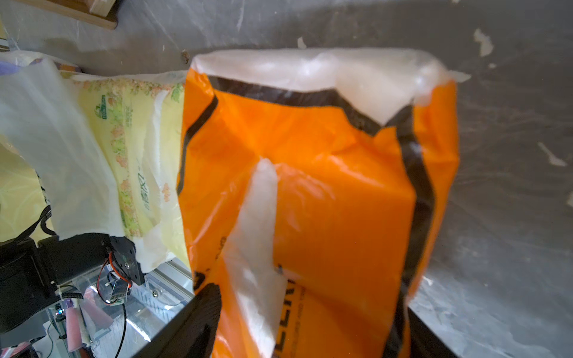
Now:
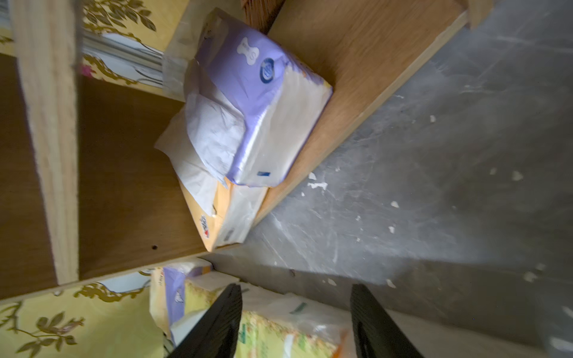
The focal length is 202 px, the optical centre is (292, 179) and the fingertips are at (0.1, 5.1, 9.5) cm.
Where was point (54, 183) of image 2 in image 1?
out of view
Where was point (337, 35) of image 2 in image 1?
out of view
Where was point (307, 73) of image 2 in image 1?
out of view
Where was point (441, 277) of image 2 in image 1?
[361, 19]
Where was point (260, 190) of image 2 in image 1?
out of view
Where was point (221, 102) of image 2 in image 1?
out of view
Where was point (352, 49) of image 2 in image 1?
out of view
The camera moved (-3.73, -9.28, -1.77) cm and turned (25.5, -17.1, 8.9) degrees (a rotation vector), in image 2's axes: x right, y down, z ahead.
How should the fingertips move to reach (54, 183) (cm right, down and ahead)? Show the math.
Match in image 1: out of view, so can't triangulate
Depth ≈ 8.3 cm
Right of the camera = (x − centre x) × depth ÷ focal length = (54 − 292) × 8.3 ÷ 202 = -9.8 cm
Down from the camera = (y − centre y) × depth ÷ focal length = (183 − 179) × 8.3 ÷ 202 = 0.2 cm
From the fingertips = (right, down, depth) − fingertips = (-9.8, 0.2, 8.3) − (0.1, 5.1, 9.5) = (-9.9, -4.9, -1.2) cm
Between the fingers? no
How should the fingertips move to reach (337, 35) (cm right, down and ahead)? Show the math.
Match in image 1: out of view, so can't triangulate
Depth ≈ 16.3 cm
Right of the camera ≈ 3.6 cm
Down from the camera ≈ -10.9 cm
From the fingertips = (right, down, depth) − fingertips = (3.6, -10.9, 16.3) − (0.1, 5.1, 9.5) = (3.5, -16.0, 6.8) cm
Between the fingers? no
